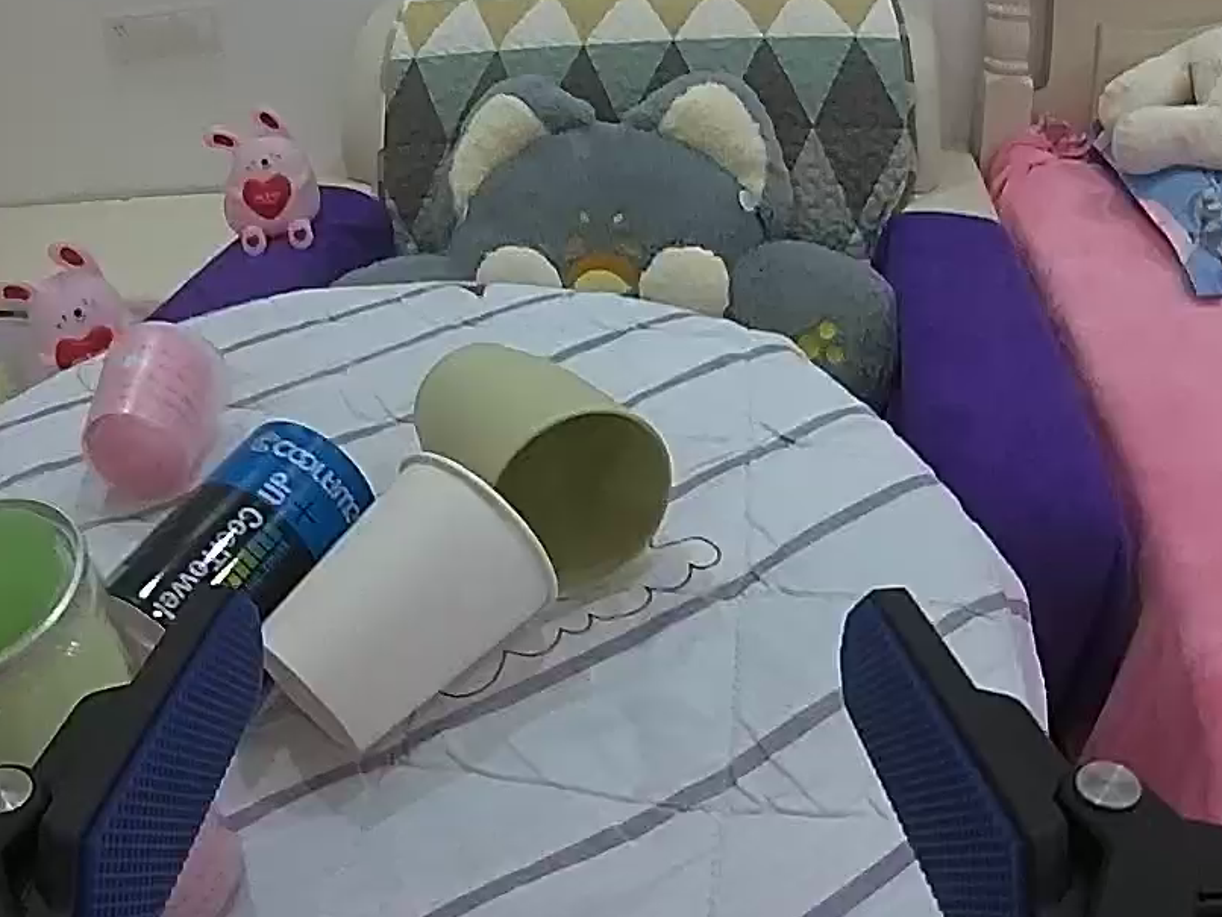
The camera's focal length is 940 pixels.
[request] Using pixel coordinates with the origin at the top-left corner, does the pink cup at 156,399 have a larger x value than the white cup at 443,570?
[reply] no
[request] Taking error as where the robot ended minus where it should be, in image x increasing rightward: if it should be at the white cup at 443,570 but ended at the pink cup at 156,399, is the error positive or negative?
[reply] negative
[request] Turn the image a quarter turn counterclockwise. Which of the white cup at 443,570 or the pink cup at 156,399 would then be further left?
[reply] the pink cup
